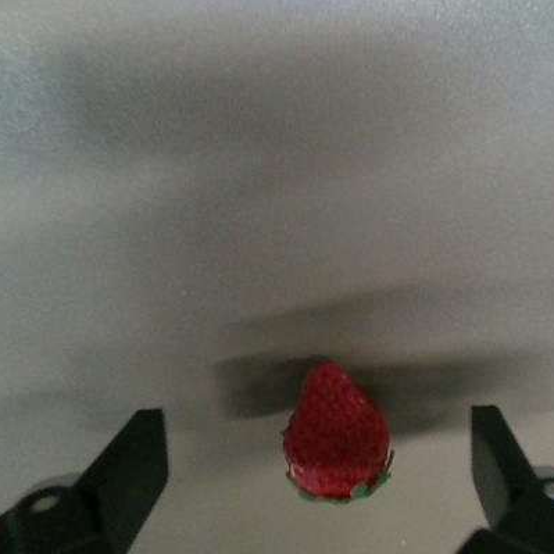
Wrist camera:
<question>The red strawberry: how wide?</question>
<answer>3.0 centimeters</answer>
<question>depth from camera for the red strawberry</question>
<answer>14.9 centimeters</answer>
